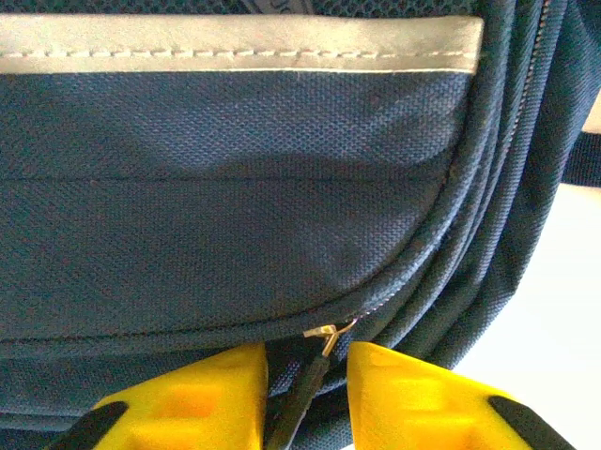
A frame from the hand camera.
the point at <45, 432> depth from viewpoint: 97 mm
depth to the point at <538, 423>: 57 mm
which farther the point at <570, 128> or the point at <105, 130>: The point at <570, 128>
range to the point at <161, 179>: 76 mm
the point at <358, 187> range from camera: 77 mm
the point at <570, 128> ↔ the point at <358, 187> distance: 66 mm
